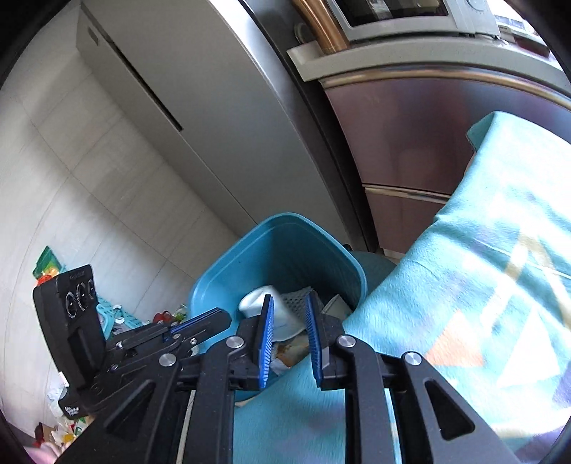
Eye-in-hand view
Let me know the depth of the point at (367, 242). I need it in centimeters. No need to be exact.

about 80 cm

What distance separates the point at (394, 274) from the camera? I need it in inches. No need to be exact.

about 5 in

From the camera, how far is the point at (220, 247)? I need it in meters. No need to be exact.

about 1.43 m

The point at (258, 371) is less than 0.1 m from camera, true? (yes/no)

yes

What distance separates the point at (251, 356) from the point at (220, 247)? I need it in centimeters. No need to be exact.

about 143 cm

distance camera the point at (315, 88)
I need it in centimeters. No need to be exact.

about 43 cm

